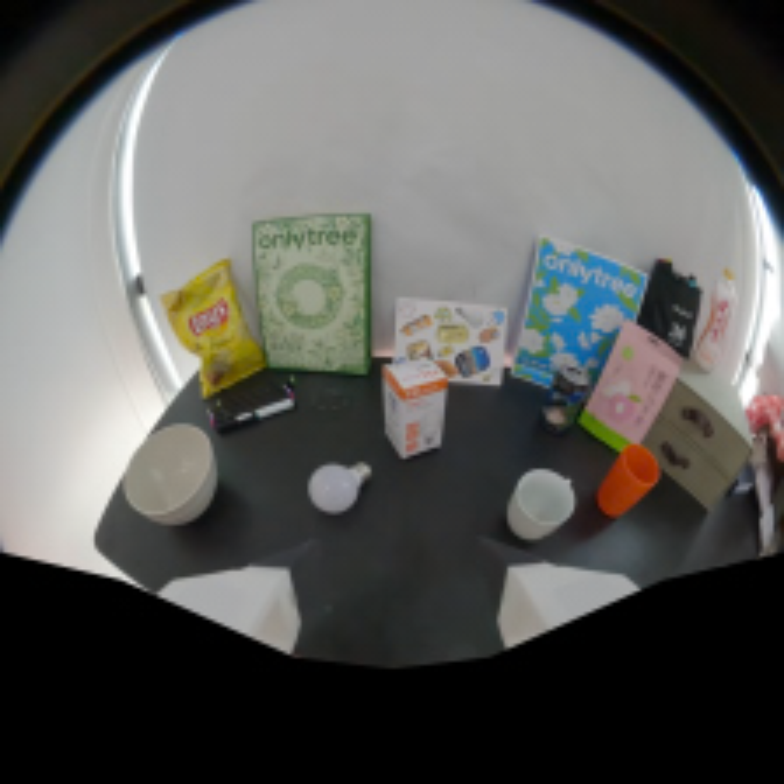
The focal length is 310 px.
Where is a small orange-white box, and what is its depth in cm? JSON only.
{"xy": [414, 407], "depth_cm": 36.9}
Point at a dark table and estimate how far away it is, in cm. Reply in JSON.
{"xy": [421, 544], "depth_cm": 32.2}
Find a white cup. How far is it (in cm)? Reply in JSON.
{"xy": [540, 505], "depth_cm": 33.4}
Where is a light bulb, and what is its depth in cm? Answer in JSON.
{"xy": [337, 484], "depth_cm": 32.3}
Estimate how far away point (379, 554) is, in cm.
31.1
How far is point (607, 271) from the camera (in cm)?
37.6
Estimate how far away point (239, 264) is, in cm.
48.5
